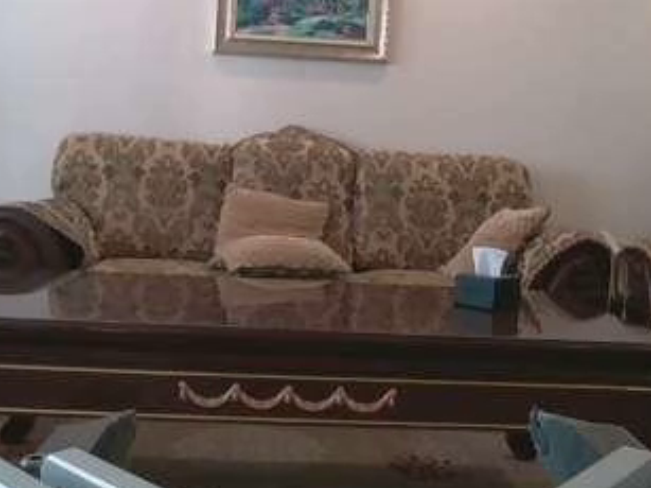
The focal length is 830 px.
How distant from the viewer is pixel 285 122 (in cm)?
378.9

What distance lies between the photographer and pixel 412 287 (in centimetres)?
246.7

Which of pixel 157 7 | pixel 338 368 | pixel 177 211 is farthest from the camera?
pixel 157 7

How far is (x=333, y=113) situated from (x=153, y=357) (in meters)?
2.293

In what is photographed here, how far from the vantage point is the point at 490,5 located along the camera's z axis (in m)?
3.813

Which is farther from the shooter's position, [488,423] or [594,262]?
[594,262]

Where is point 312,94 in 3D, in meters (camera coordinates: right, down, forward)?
(-0.061, -0.683, 3.789)

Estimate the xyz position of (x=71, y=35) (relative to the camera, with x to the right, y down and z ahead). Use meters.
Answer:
(-1.145, -0.940, 3.682)

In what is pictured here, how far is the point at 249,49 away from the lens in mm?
3741

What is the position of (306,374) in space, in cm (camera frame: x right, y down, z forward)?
(-4.1, 27.1, 173.3)

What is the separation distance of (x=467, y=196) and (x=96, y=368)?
2.184 m

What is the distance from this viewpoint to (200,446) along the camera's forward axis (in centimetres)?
247.3

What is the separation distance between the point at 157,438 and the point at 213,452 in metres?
0.215

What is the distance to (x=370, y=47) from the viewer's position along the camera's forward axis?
12.399 ft

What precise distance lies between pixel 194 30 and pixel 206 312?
2214 millimetres

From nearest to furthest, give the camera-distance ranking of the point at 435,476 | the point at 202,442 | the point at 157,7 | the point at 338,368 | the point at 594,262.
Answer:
1. the point at 338,368
2. the point at 435,476
3. the point at 202,442
4. the point at 594,262
5. the point at 157,7

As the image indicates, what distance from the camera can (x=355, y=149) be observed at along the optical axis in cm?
381.8

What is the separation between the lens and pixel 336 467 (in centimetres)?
235.5

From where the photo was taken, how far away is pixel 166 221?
135.28 inches

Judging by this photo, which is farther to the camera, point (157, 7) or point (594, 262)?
point (157, 7)

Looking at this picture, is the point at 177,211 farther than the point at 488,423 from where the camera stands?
Yes

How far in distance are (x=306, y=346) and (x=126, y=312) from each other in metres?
0.401

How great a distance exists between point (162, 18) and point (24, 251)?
4.550 ft
